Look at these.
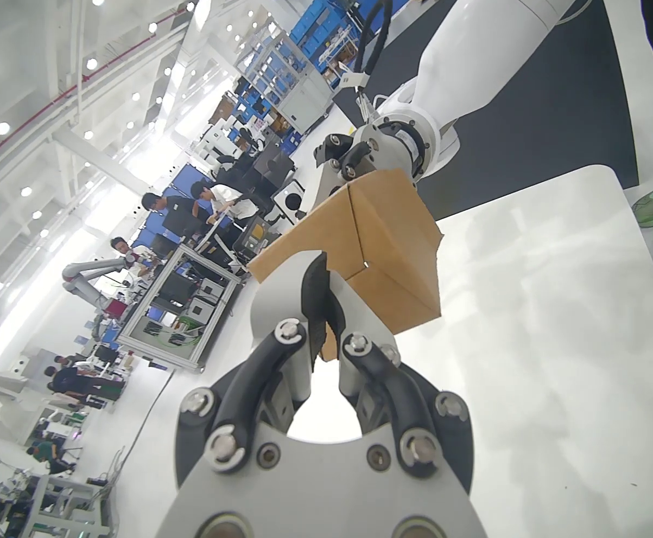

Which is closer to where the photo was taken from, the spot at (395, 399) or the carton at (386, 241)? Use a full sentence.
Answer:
Between the spot at (395, 399) and the carton at (386, 241), the lens is nearest to the spot at (395, 399).
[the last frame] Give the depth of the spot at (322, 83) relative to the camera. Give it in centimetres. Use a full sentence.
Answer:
Looking through the camera, the spot at (322, 83) is about 496.5 centimeters away.
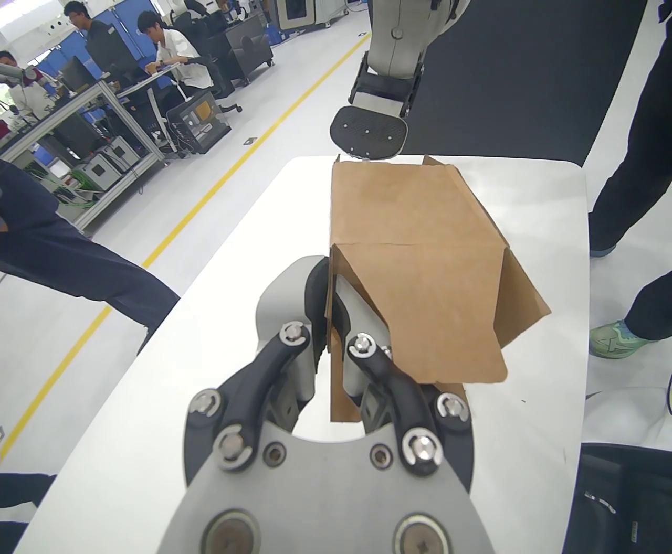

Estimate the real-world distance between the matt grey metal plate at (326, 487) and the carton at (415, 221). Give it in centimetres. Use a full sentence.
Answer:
The real-world distance between the matt grey metal plate at (326, 487) and the carton at (415, 221) is approximately 12.1 centimeters.
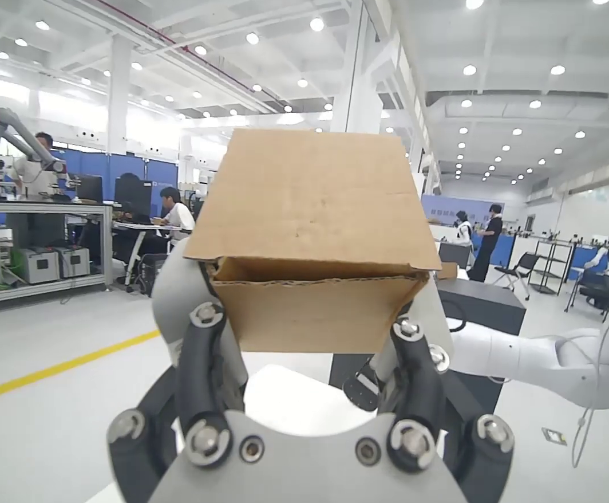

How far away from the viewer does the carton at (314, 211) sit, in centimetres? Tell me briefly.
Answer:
The carton at (314, 211) sits 9.9 centimeters from the camera.
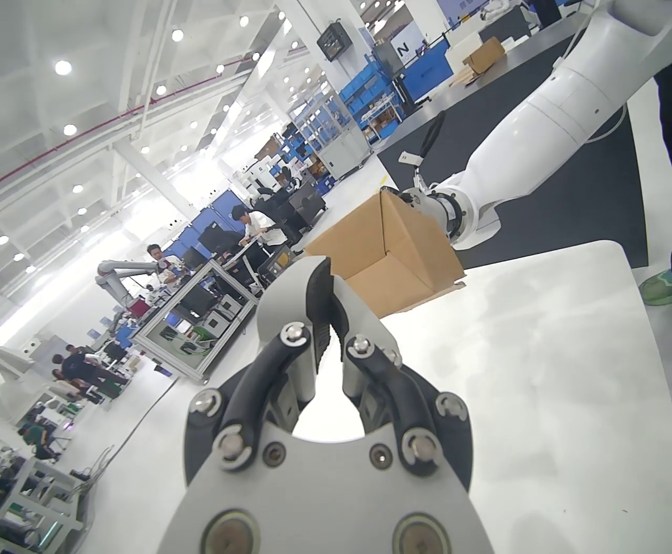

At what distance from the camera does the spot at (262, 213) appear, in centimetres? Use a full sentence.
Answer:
In this image, the depth of the spot at (262, 213) is roughly 364.9 centimeters.
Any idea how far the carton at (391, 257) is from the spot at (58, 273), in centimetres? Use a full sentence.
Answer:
A string stretched from the carton at (391, 257) to the spot at (58, 273) would measure 797.7 centimeters.
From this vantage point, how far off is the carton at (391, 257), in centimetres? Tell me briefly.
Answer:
The camera depth at the carton at (391, 257) is 16.5 centimeters.
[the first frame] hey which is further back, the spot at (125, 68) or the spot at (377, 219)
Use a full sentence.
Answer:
Of the two, the spot at (125, 68) and the spot at (377, 219), the farther is the spot at (125, 68).
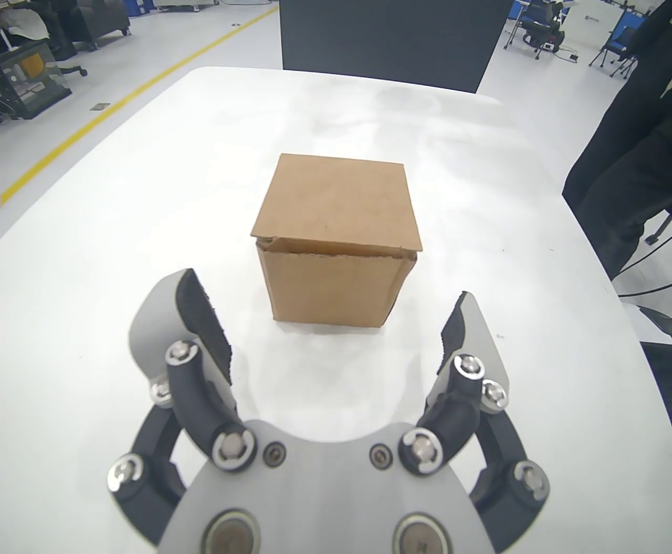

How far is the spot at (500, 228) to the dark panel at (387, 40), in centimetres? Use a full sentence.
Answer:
The vector from the spot at (500, 228) to the dark panel at (387, 40) has a length of 94.4 centimeters.
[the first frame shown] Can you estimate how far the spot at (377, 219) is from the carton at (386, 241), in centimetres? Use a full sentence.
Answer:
The 3D distance between the carton at (386, 241) and the spot at (377, 219) comes to 1.1 centimeters.
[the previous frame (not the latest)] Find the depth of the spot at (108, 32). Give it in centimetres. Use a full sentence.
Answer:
The spot at (108, 32) has a depth from the camera of 349.6 centimeters.
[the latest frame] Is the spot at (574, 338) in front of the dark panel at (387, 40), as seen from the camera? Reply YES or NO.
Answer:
YES
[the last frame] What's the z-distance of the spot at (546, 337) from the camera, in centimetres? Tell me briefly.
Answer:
The spot at (546, 337) is at a depth of 18.4 centimeters.
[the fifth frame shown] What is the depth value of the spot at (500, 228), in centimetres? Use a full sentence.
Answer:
Looking through the camera, the spot at (500, 228) is about 25.3 centimeters away.
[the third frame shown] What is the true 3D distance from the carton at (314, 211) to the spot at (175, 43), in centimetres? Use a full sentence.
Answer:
In the real scene, the carton at (314, 211) and the spot at (175, 43) are separated by 597.6 centimeters, point to point.
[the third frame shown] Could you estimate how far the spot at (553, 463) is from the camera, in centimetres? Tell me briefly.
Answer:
The spot at (553, 463) sits 130.1 centimeters from the camera.
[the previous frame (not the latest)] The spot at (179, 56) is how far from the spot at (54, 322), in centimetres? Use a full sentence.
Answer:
The distance from the spot at (54, 322) to the spot at (179, 56) is 628.2 centimeters.
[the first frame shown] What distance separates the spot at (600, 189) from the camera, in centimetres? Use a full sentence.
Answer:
The spot at (600, 189) appears at a camera distance of 33.2 centimeters.
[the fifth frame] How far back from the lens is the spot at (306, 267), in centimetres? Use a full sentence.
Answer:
The distance from the camera to the spot at (306, 267) is 13.3 centimeters.
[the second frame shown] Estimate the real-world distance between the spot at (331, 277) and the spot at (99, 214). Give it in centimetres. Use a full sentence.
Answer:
The straight-line distance between the spot at (331, 277) and the spot at (99, 214) is 344.4 centimeters.
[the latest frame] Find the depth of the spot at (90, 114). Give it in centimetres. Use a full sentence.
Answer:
The spot at (90, 114) has a depth from the camera of 170.2 centimeters.
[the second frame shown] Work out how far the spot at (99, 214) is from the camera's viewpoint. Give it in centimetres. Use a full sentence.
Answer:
From the lens, the spot at (99, 214) is about 250.0 centimeters away.
